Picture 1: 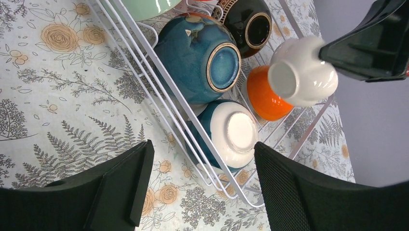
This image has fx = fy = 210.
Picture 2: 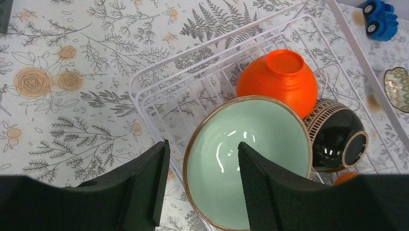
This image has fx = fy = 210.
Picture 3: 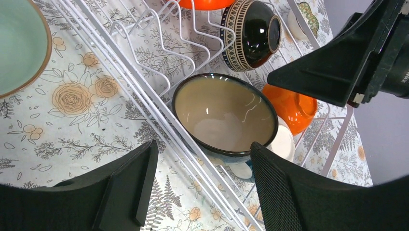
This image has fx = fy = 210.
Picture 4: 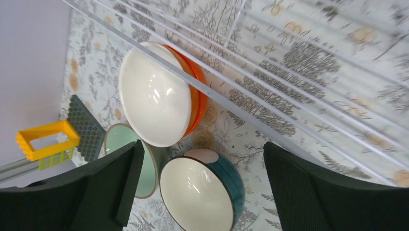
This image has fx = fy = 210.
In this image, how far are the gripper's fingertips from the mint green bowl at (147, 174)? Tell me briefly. The mint green bowl at (147, 174) is 21.7 cm away.
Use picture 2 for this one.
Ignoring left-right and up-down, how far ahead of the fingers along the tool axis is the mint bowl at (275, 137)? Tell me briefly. 3.2 cm in the pointing direction.
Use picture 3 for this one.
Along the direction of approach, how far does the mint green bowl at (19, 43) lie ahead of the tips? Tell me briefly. It's 12.0 cm.
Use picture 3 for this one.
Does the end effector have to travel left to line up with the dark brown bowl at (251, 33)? no
